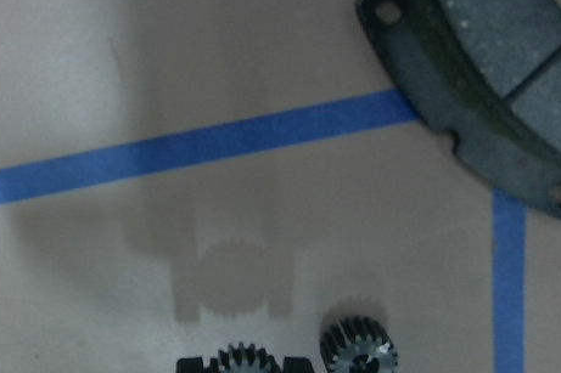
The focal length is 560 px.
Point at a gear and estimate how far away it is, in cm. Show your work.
Position in the image: (359, 355)
Edges: (327, 369), (388, 339)
Apparent size = sqrt((388 - 327)^2 + (369 - 339)^2) = 68 px
Real size ≈ 2.1 cm
Depth = focal length * real size / apparent size = 560 * 2.1 / 68 = 17.3 cm
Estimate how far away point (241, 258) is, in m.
0.168
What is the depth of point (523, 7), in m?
0.136
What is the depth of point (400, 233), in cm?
16.8
